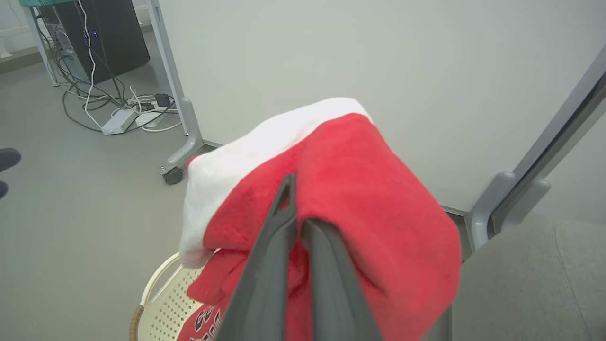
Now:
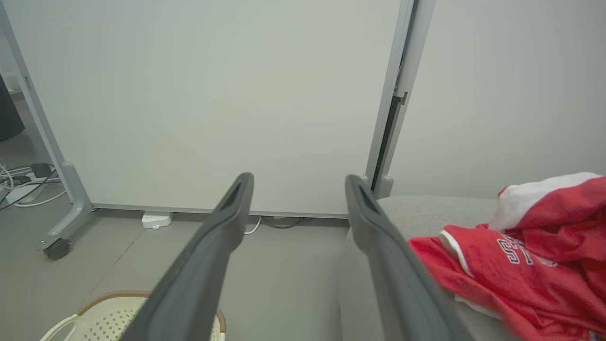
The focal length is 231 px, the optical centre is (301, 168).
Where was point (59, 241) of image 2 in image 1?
[175, 169]
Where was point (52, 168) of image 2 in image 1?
[171, 100]
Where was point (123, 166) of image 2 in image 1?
[234, 109]
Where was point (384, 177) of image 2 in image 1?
[539, 180]
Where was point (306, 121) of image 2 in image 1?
[456, 87]
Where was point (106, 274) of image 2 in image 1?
hidden
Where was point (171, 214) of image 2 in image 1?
hidden
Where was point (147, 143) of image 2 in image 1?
[260, 89]
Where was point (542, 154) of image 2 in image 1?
out of view
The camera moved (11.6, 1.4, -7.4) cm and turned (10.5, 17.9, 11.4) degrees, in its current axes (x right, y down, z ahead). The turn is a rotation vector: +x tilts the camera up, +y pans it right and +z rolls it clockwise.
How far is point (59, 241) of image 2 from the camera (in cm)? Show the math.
In image 1: (175, 169)
Lens distortion: too large to triangulate
Depth by eye ≈ 66.7 cm
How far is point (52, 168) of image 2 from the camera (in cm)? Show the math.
In image 1: (171, 100)
Lens distortion: too large to triangulate
Depth by eye ≈ 102.0 cm
